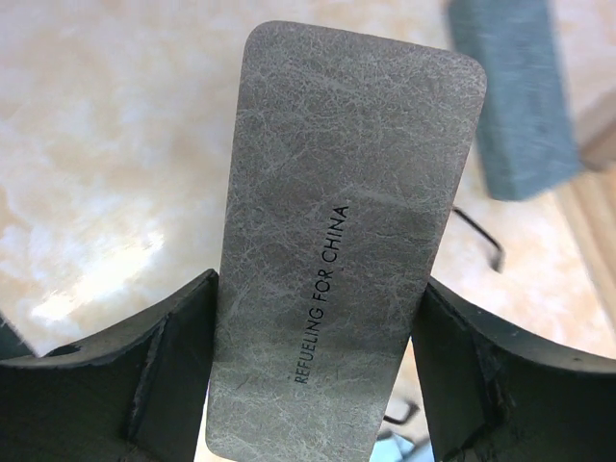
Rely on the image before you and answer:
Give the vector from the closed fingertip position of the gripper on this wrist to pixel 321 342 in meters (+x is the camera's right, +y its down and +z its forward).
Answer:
(0.002, 0.016, -0.030)

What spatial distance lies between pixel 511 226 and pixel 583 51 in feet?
0.551

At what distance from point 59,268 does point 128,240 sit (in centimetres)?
4.4

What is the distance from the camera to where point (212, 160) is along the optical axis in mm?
250

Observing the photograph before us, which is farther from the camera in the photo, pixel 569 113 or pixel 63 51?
pixel 569 113

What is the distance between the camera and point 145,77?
0.232 m

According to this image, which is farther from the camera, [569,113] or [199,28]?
[569,113]

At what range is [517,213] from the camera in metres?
0.330

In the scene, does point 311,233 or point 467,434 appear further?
point 311,233

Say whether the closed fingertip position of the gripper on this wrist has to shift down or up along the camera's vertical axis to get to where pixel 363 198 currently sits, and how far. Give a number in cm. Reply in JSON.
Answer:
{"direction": "up", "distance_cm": 2.8}

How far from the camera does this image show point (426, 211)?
0.345 ft

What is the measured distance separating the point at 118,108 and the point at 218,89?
6.2 cm

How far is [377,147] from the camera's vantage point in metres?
0.101

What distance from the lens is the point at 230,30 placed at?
243 mm

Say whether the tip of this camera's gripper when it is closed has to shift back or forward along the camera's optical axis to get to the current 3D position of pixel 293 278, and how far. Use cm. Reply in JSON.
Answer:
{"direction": "back", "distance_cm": 3.5}

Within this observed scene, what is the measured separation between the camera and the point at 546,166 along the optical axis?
289 millimetres

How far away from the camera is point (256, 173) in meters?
0.105

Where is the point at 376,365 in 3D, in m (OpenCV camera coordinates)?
(0.021, 0.043, 0.121)

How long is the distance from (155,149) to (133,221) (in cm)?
4.8

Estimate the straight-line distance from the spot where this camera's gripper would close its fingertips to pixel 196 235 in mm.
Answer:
132

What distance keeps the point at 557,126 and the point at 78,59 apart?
0.335 m

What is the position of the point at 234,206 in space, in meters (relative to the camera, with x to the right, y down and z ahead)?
(-0.023, -0.007, 0.109)

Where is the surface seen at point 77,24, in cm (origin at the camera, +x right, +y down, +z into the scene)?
(-13.8, -12.2, 21.8)

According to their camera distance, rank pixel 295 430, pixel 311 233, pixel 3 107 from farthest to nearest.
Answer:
pixel 3 107
pixel 295 430
pixel 311 233

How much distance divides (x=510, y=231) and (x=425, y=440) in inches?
7.87

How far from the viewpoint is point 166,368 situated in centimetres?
9.3

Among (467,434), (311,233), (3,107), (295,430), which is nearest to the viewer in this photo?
(467,434)
